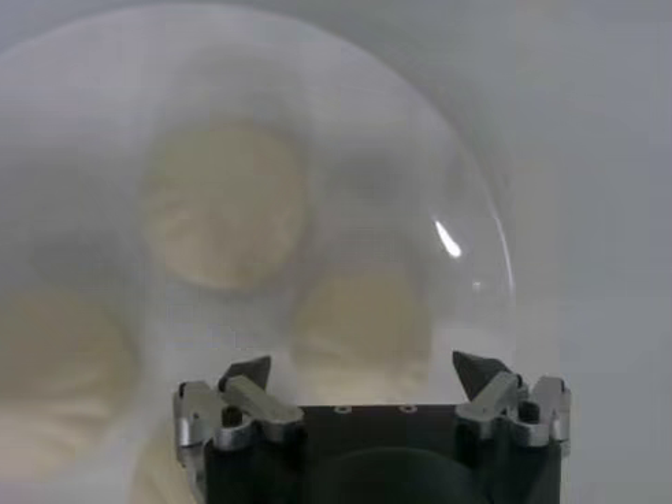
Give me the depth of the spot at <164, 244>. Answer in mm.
It's about 223 mm away.

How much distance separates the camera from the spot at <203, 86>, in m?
Looks like 0.216 m.

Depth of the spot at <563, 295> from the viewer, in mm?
Its depth is about 294 mm.

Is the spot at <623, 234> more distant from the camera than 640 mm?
No.

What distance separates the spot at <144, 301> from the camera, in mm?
Maybe 221 mm.

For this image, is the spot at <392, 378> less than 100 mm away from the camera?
No.

